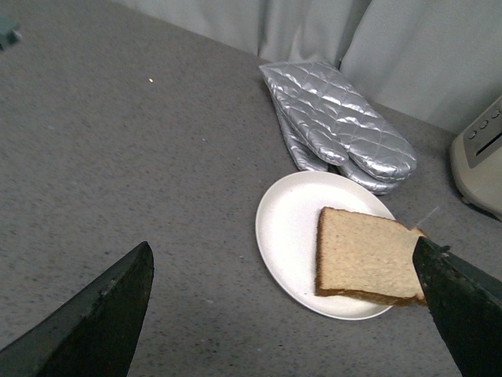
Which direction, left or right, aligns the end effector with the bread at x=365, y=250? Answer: right
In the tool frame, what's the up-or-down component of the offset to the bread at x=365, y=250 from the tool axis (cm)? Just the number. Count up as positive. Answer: -16.7
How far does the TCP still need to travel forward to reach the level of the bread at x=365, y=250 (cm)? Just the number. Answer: 19.6
